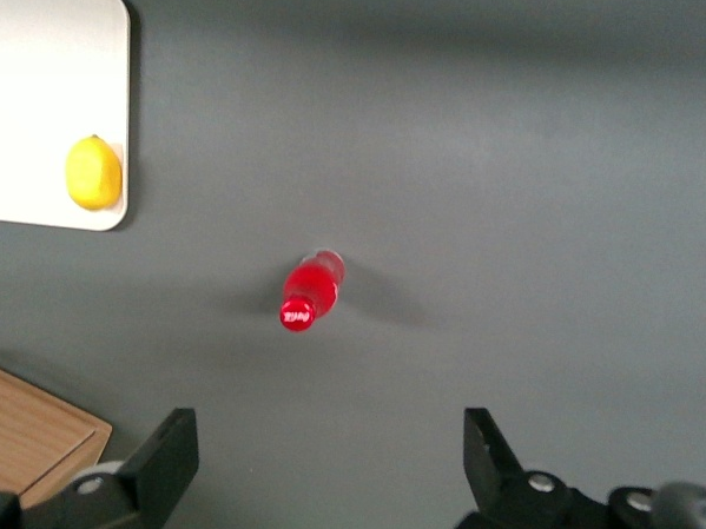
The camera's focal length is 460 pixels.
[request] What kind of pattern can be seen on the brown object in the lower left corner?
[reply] It has a wood-grain pattern.
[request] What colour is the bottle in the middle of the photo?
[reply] Red
[request] Tell me how far it is between pixel (698, 291) and the spot at (20, 444). Report lengths in millimetres. No need to be exact.
[reply] Roughly 802 millimetres
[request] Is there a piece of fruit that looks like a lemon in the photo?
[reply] Yes, there is a yellow, lemon-like fruit on the white tray at the upper left.
